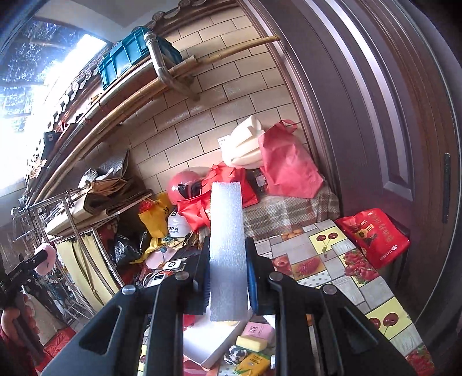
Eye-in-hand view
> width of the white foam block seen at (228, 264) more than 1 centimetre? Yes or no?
Yes
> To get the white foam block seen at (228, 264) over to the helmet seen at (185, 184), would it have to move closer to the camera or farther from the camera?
farther
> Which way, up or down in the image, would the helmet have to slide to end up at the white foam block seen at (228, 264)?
down
